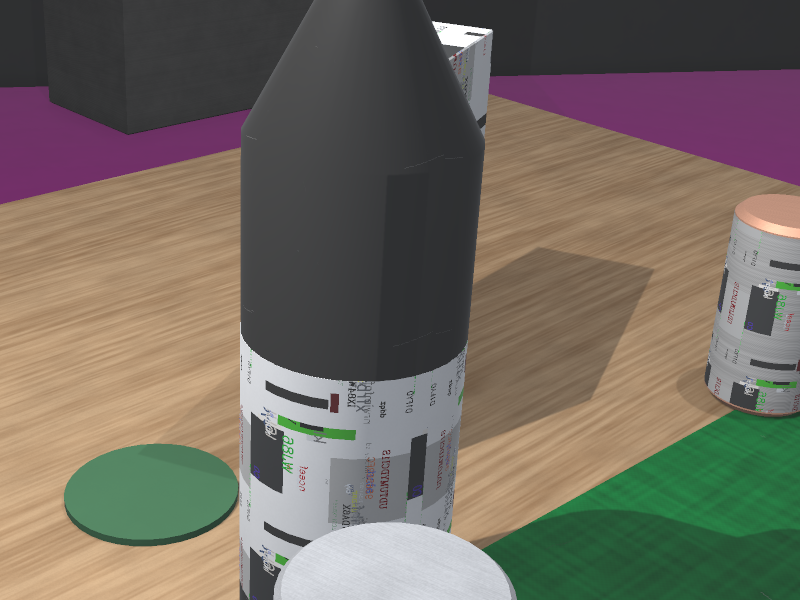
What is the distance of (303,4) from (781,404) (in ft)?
9.51

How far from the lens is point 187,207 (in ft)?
3.33

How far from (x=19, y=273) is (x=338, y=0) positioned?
21.10 inches

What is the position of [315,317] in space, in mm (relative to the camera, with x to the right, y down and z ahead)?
(-29, 6, 430)

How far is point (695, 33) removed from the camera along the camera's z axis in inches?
160.35

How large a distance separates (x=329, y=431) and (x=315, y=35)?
14.0 cm

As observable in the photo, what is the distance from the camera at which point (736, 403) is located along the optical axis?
0.75 m

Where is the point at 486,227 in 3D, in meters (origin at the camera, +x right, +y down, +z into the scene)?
(0.071, -0.059, 1.013)

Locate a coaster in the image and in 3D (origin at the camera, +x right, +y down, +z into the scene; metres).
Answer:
[151, 495], at (-0.127, 0.100, 0.633)

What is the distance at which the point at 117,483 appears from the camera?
0.64 m

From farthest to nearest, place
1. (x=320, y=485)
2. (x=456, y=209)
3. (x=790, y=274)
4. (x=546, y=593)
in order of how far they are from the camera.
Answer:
(x=790, y=274) > (x=546, y=593) > (x=320, y=485) > (x=456, y=209)

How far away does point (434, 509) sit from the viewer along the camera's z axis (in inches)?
18.95

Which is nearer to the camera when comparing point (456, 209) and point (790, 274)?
point (456, 209)

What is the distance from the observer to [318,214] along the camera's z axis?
414mm

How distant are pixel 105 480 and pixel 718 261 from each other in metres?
0.54

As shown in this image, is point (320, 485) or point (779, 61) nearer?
point (320, 485)

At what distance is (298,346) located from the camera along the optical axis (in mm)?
438

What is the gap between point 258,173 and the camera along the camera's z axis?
1.392 ft
